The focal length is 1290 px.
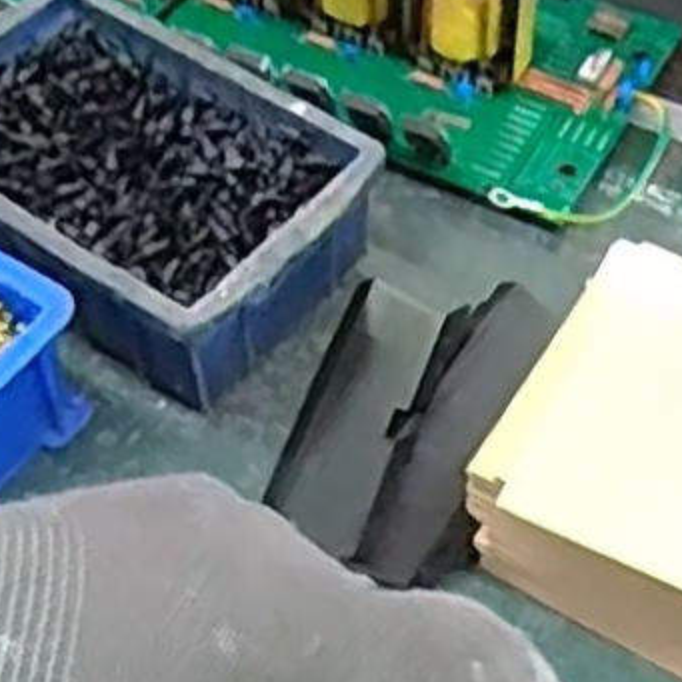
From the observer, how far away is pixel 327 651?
0.703ft

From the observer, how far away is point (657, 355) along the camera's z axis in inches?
14.33

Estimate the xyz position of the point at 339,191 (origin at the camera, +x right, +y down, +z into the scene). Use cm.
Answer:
(0.0, -4.6, 39.7)

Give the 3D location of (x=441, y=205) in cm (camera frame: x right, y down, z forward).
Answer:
(3.6, -4.9, 46.5)

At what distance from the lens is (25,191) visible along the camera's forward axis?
0.419 metres

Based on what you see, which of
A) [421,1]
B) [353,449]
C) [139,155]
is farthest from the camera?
[421,1]

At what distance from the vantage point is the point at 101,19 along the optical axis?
45.7cm

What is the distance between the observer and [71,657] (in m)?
0.203

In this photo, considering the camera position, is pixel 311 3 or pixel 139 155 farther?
pixel 311 3

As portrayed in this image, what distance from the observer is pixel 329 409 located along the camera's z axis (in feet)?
1.332

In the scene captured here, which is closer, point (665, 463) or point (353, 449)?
point (665, 463)

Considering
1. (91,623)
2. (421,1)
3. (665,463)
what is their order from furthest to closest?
(421,1), (665,463), (91,623)

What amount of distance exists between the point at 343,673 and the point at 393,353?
0.681ft

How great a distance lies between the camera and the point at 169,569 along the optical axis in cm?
21.7

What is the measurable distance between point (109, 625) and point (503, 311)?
244mm

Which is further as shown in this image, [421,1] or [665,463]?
[421,1]

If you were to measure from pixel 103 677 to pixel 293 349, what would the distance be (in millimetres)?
231

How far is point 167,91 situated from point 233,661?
277 mm

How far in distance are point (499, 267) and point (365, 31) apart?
11.7cm

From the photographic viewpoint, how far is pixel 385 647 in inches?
8.68

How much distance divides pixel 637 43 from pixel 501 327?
15.6 centimetres

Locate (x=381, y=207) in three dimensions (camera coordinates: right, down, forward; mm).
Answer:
(14, -47, 462)

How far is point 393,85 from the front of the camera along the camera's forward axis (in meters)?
0.499
